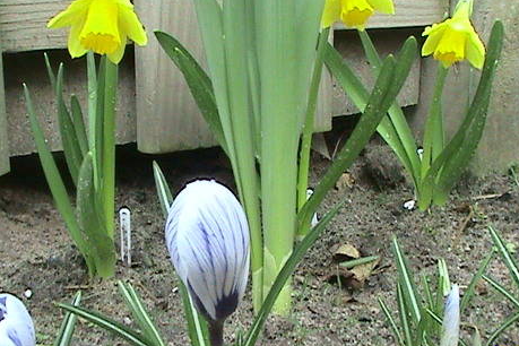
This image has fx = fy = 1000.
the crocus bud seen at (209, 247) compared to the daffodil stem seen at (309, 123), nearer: The crocus bud.
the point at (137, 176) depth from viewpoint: 69.6 centimeters.
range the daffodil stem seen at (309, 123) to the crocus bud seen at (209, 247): 22.8 centimeters.
